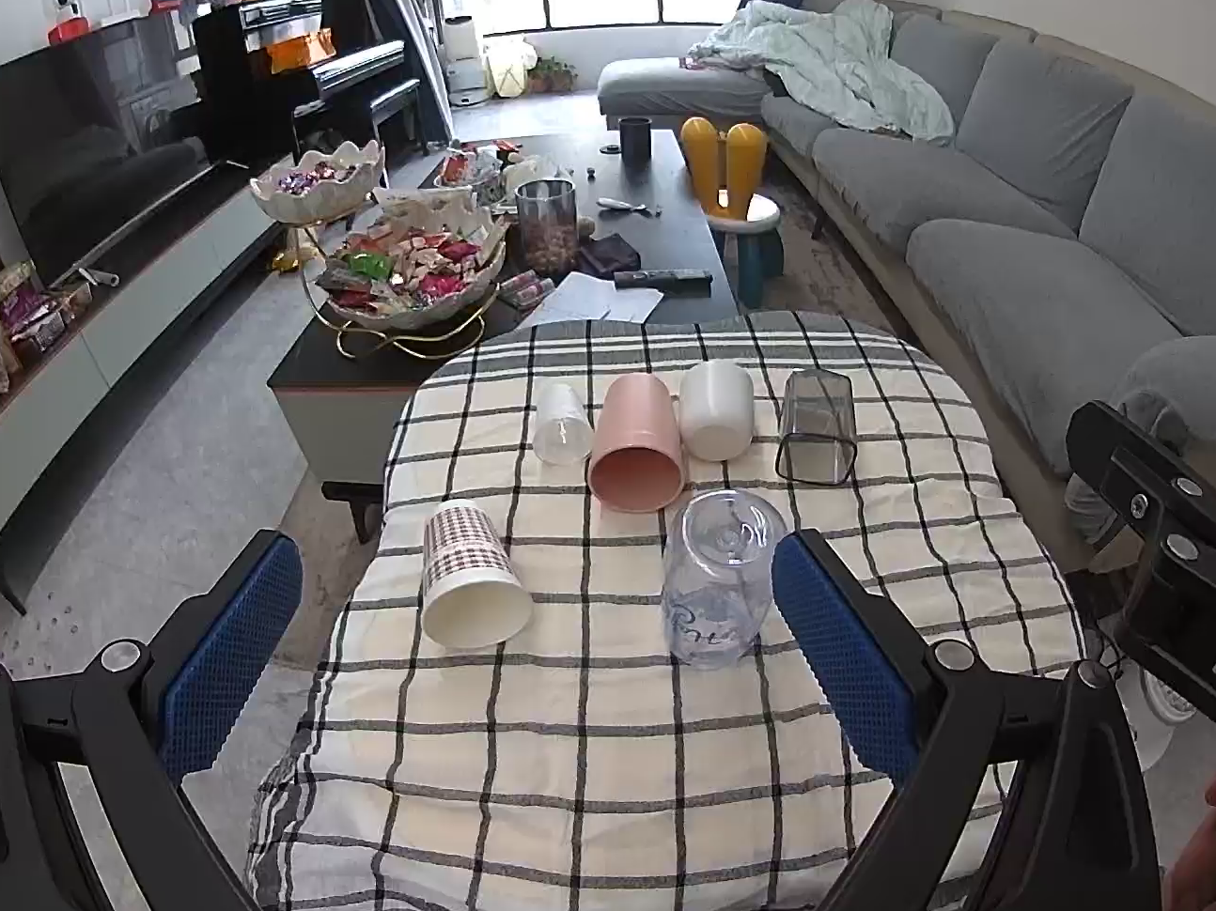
**Okay, so there's the TV. Is the small translucent cup at (563, 425) closer to the camera than that, or farther?**
closer

**Is it left or right that the TV needs to move in order to be horizontally centred in the image?**
right

**Is the pink cup at (635, 444) narrow enough to fit between gripper fingers opened all the way to 3.1 centimeters? (yes/no)**
no

